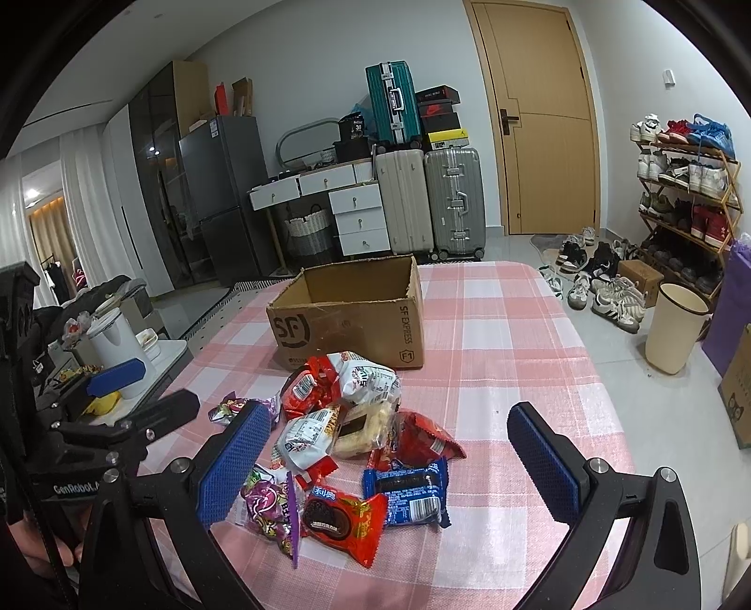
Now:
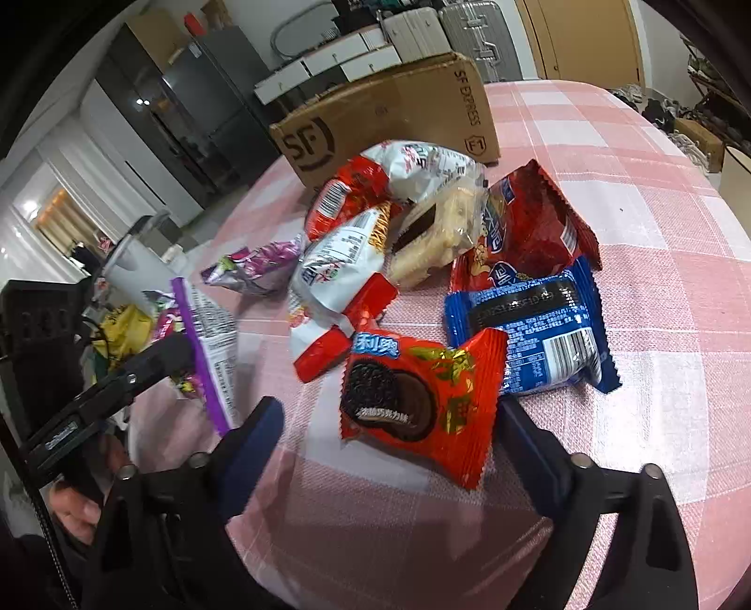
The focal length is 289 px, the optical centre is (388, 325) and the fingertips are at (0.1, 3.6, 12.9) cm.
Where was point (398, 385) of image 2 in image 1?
[333, 513]
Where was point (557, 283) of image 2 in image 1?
[423, 473]
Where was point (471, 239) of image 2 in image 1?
[381, 443]
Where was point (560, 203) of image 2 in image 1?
[428, 434]
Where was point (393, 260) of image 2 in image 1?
[337, 441]
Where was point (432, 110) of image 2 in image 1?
[380, 329]
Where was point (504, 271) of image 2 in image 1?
[396, 463]
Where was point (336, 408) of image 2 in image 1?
[299, 519]
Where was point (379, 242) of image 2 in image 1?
[330, 430]
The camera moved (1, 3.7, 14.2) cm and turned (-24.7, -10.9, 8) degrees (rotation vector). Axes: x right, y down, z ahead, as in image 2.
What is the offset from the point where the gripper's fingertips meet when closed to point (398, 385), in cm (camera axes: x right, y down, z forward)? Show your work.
Same point in image 1: (333, 513)
Lens distortion: too large to triangulate
Depth by eye ≈ 11.8 cm
Right of the camera = (x − centre x) × depth ÷ focal length = (398 − 388) × 11.8 ÷ 289 = 0.4 cm
Down from the camera = (y − centre y) × depth ÷ focal length = (385 − 325) × 11.8 ÷ 289 = 2.4 cm
From the fingertips = (right, down, depth) − fingertips = (0.4, 2.4, 11.8) − (0.1, 3.6, 12.9) = (0.3, -1.2, -1.1) cm
Is that point where the fingertips would close? maybe
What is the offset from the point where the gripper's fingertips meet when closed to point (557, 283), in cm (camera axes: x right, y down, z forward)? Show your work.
Same point in image 1: (423, 473)
Lens distortion: too large to triangulate
Depth by eye ≈ 11.9 cm
Right of the camera ≈ 8.0 cm
Down from the camera ≈ -2.0 cm
From the fingertips = (right, down, depth) − fingertips = (8.0, -2.0, 11.9) − (0.1, 3.6, 12.9) = (7.9, -5.6, -1.0) cm
Is that point where the fingertips would close? no
